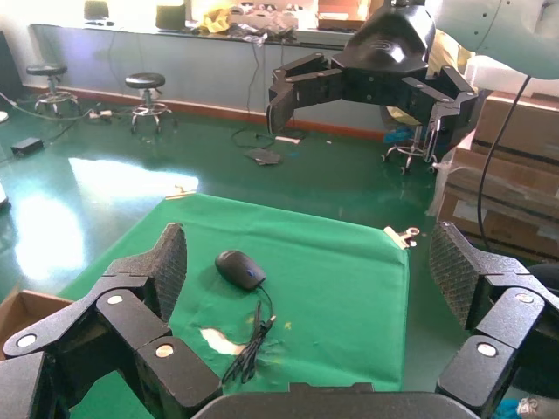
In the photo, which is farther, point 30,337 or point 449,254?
point 449,254

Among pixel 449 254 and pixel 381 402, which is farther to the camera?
pixel 449 254

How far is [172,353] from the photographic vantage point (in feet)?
0.27

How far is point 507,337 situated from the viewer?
0.289 ft

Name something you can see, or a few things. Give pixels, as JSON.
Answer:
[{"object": "small black oval mouse", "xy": [238, 268]}]

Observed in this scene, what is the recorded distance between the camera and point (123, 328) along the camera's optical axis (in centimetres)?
9.2

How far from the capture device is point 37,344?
0.09 meters

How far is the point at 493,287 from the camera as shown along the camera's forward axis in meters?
0.11

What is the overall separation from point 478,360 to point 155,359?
0.227 feet

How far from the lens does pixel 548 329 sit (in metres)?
0.10

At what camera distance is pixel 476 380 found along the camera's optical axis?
0.247 ft

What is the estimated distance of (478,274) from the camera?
0.387 feet

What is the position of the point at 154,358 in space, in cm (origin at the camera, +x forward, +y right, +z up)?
(8.3, -2.8, -3.3)

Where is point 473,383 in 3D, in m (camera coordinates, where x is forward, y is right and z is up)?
(0.074, 0.038, -0.034)

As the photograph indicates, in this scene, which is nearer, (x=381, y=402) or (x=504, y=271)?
(x=381, y=402)

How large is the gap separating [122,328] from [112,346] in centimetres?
1.4

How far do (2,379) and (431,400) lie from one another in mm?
86

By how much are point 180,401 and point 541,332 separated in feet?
0.30
